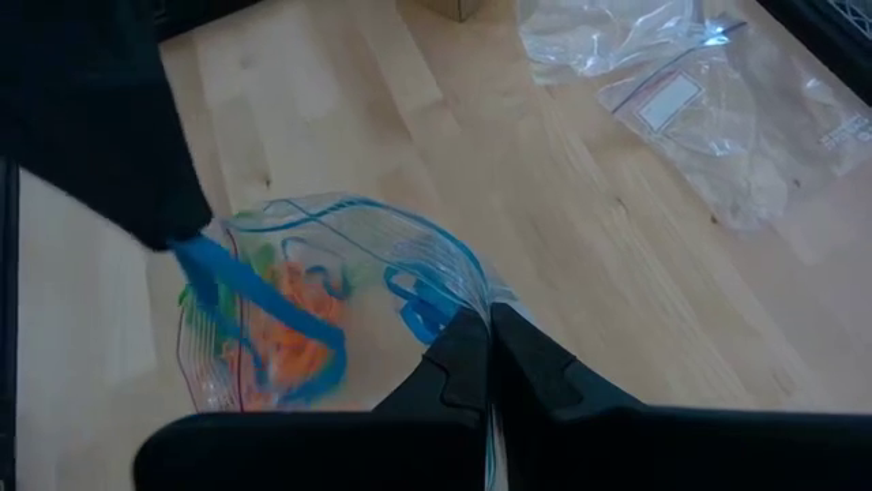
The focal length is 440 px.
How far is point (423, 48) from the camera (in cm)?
43.1
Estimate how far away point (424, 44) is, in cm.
43.2
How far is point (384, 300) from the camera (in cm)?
33.8
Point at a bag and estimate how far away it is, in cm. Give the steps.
Position in the image: (755, 128)
Opposite edges: (682, 53), (817, 188)
Span in the image = sqrt((817 - 682)**2 + (188 - 53)**2) = 191 px
Actual span ~ 15.2 cm
Depth = focal length * actual span / span in the image = 440 * 15.2 / 191 = 35.0 cm
